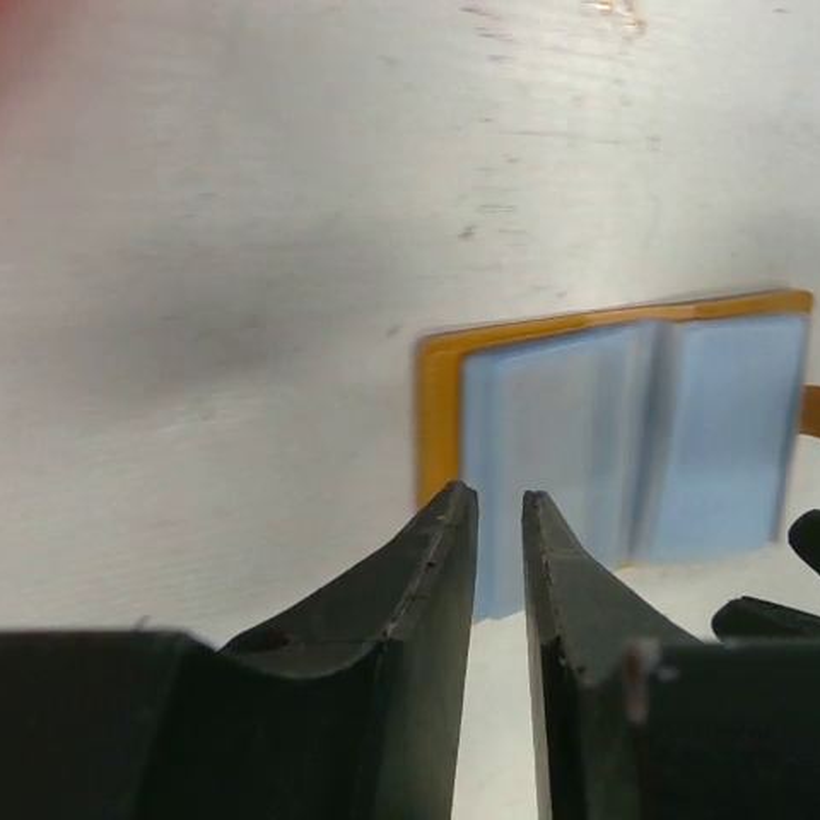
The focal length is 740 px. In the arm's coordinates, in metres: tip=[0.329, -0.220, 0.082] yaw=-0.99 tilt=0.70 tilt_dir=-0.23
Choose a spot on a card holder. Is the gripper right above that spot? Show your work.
Card holder: pixel (438, 410)
Going straight down, the gripper lands at: (369, 387)
Offset right in the image: about 0.018 m
Offset up in the image: about -0.011 m
Image right, in the arm's axes = (cos(yaw), sin(yaw)) = (cos(-0.99), sin(-0.99)) = (0.549, -0.836)
Image up, in the arm's axes = (-sin(yaw), cos(yaw)) = (0.836, 0.549)
Move = offset right * image right + offset up * image up = 0.018 * (0.549, -0.836) + (-0.011) * (0.836, 0.549) = (0.001, -0.021) m
New position = tip + move = (0.329, -0.220) + (0.001, -0.021) = (0.330, -0.241) m
Length of the move = sqrt(0.001^2 + (-0.021)^2) = 0.021 m
Lined up (within 0.02 m)? 0.021 >= 0.02, so no
